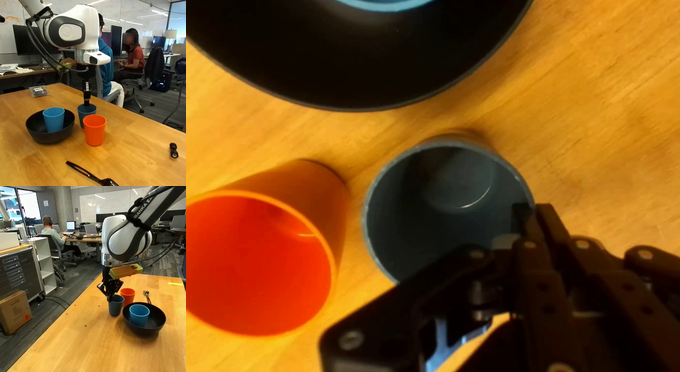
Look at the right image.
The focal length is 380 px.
> Please determine how far apart the spot at (649,77) and the orange cup at (248,266) are. [millimeters]
I get 258 mm.
> How far off is the orange cup at (248,266) from whoever took this picture? [millimeters]
Roughly 217 mm.
> Looking at this photo, is the spot at (668,95) or the spot at (334,79) farther from where the picture was taken?
the spot at (668,95)
> camera to the spot at (453,114) distance pls
[millimeters]
Approximately 232 mm.
> Depth estimate for the spot at (494,134), please. [millimeters]
Its depth is about 235 mm.
> Tell me the distance between the spot at (494,134) and the spot at (221,216). [millimeters]
It's about 158 mm.
